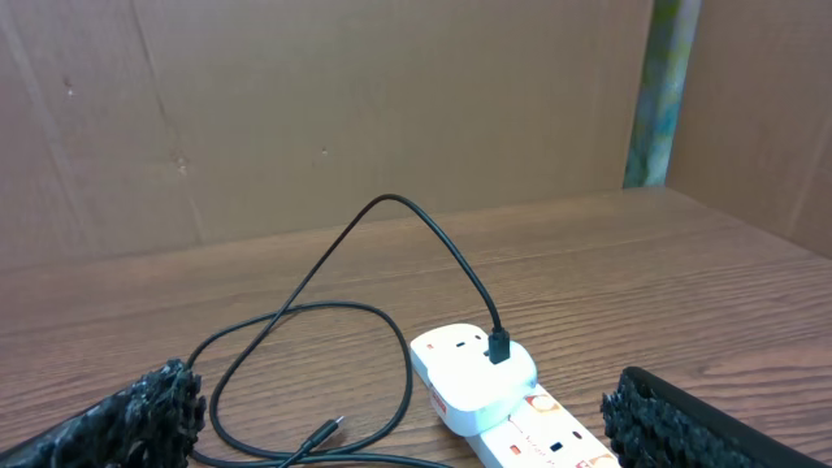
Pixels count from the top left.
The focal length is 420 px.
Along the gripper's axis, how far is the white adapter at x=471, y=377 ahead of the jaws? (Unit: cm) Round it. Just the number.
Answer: 14
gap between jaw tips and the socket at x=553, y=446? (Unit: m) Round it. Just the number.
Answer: 0.20
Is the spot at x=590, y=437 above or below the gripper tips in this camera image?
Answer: below
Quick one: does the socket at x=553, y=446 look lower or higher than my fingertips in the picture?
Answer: lower
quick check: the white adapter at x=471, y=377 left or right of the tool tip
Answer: right
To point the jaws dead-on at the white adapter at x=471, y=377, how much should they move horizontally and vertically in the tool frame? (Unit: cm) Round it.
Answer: 4 right, then 13 down
